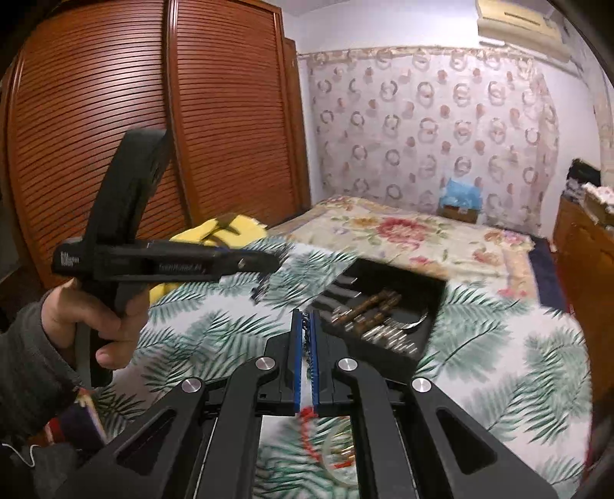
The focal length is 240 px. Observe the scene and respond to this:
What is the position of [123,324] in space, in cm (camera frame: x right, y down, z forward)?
(-14.0, 5.1, 13.7)

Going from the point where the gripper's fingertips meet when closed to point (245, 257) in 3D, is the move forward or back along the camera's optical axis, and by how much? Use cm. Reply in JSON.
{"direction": "forward", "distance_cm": 5.0}

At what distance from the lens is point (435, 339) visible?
24.4cm

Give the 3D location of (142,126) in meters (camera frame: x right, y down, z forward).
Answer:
(-0.619, -0.504, 0.630)

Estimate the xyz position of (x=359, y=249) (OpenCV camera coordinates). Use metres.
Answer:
(0.236, -0.041, 1.017)

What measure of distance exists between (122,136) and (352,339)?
3.130 feet

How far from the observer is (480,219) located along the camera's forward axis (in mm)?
1628

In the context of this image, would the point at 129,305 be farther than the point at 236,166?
No

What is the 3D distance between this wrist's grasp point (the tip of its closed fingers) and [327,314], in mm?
149

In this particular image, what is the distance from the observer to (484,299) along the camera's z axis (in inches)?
10.83

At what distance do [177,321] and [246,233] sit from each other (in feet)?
1.634

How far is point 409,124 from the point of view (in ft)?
5.350

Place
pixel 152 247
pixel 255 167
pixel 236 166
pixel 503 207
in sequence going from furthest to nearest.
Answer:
pixel 503 207
pixel 255 167
pixel 236 166
pixel 152 247

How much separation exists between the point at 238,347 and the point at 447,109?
2.123m

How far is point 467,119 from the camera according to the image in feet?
4.323

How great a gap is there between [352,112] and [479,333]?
85.47 inches

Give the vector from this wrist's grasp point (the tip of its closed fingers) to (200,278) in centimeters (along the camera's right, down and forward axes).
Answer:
(-6.6, -2.4, 0.7)

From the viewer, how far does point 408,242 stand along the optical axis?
1043 millimetres

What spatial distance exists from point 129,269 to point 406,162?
2.149 metres

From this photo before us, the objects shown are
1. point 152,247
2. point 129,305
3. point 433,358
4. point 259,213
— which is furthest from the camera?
point 259,213

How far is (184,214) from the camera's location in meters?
0.898

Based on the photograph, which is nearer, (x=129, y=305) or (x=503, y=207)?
(x=129, y=305)

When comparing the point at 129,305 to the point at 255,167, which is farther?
the point at 255,167

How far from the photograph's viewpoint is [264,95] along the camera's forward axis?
3.382 feet

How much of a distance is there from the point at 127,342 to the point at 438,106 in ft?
7.218

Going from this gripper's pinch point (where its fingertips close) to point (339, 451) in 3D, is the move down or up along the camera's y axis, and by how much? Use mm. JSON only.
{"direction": "down", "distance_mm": 130}

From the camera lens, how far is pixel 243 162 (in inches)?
41.67
